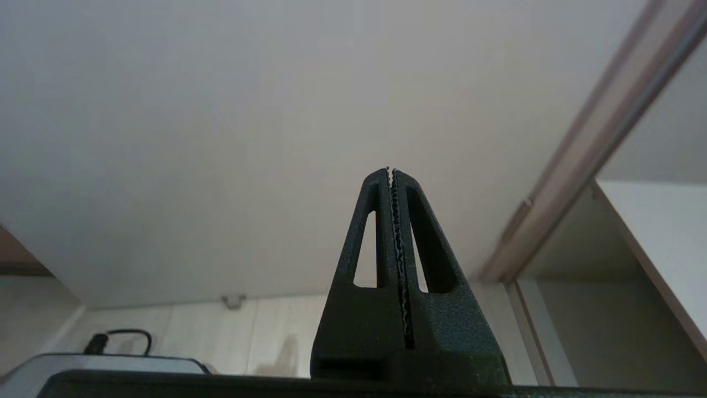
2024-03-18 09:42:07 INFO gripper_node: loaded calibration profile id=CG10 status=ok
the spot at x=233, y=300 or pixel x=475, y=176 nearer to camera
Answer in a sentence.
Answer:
In the depth comparison of the spot at x=233, y=300 and pixel x=475, y=176, the closer one is pixel x=475, y=176.
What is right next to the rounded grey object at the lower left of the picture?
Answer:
a black cable
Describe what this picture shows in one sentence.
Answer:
A black two-fingered gripper points toward a large plain white surface, with pale wood-look boards, a dark cable and a white shelf around it.
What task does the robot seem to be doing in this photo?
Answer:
No clear task is visible, as the gripper is closed and doesn't appear to be holding anything.
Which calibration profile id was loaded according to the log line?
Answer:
The loaded calibration profile id was CG10.
